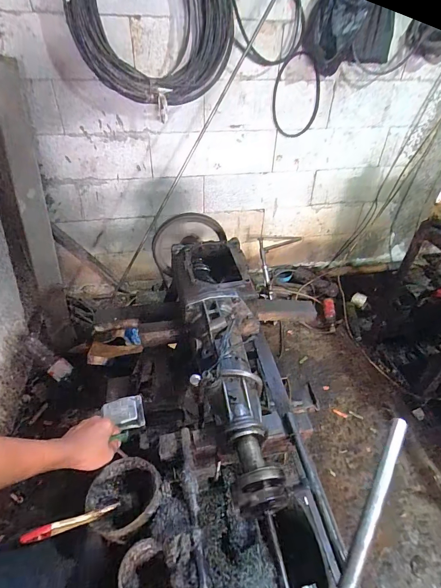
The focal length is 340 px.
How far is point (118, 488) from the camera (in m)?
0.562
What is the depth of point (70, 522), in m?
0.527
